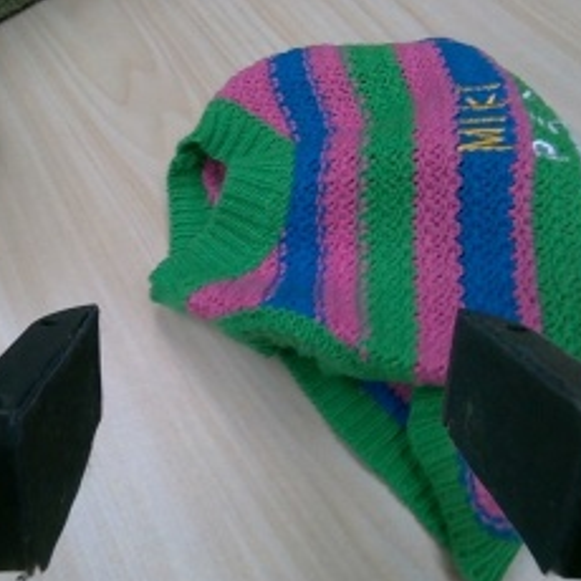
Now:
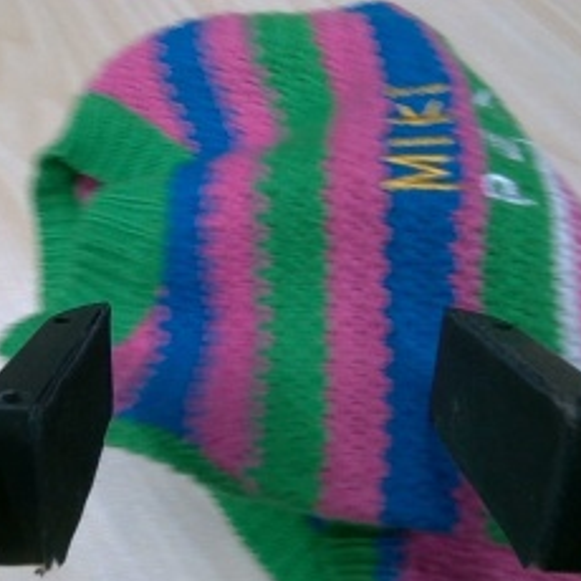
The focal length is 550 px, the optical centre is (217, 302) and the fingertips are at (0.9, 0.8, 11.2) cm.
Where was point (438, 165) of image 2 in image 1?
[497, 134]
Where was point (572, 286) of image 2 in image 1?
out of view
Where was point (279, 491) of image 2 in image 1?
[385, 357]
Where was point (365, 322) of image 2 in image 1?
[442, 248]
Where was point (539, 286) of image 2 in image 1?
[576, 214]
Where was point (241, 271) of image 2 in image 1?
[346, 216]
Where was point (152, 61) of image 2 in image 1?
[266, 76]
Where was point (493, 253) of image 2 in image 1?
[540, 193]
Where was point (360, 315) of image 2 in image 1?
[438, 243]
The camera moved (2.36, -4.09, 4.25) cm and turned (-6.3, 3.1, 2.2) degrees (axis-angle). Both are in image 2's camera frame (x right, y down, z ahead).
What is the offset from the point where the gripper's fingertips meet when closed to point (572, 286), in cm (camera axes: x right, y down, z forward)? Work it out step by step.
Match in image 1: out of view, so can't triangulate
Depth ≈ 11.6 cm
Right of the camera = (x - centre x) · depth / focal length = (572 - 217) · 11.6 / 550 = 7.5 cm
Down from the camera = (y - centre y) · depth / focal length = (286 - 302) · 11.6 / 550 = -0.3 cm
From the fingertips = (right, down, depth) - fingertips = (7.5, -0.3, 11.6) - (0.9, 0.8, 11.2) = (6.6, -1.1, 0.4) cm
Between the fingers? no
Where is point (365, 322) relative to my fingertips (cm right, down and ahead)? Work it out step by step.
Match in image 1: (442, 248)
Lens distortion: small
Without the rotation = (442, 248) rotated by (6.3, -3.1, -2.2) degrees = (408, 180)
Disparity in y = 180 - 322 = -142 px
Pixels from centre = 180 - 302 = -122 px
Depth = (focal length · move down - pixels from centre · move ahead) / disparity = (550 · (-4.09) - (-122) · 4.25) / (-142) = (-2249.5 - (-518.5)) / (-142) = -1731 / (-142) = 12.2 cm
Right of the camera = (x - centre x) · depth / focal length = (365 - 217) · 12.2 / 550 = 3.3 cm
Down from the camera = (y - centre y) · depth / focal length = (322 - 302) · 12.2 / 550 = 0.4 cm
From the fingertips = (right, down, depth) - fingertips = (3.3, 0.4, 12.2) - (0.9, 0.8, 11.2) = (2.4, -0.4, 1.0) cm
Between the fingers? maybe
